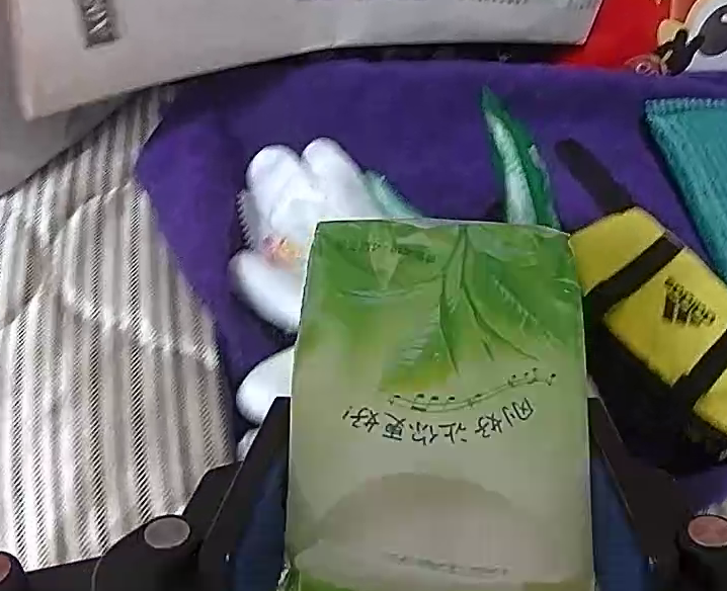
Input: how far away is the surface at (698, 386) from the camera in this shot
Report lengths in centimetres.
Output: 20.3 cm
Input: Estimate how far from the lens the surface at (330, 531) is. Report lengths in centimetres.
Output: 9.3 cm
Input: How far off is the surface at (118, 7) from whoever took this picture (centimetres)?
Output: 17.4 cm
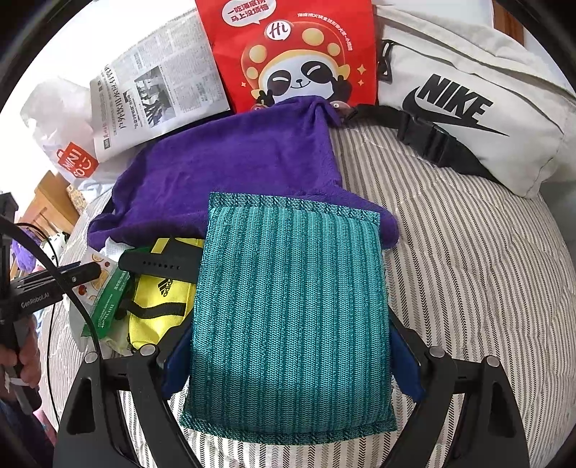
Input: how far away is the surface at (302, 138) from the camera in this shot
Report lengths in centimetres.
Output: 26.3 cm
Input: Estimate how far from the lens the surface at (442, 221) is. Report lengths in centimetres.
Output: 17.1 cm
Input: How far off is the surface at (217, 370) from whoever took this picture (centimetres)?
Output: 7.3 cm
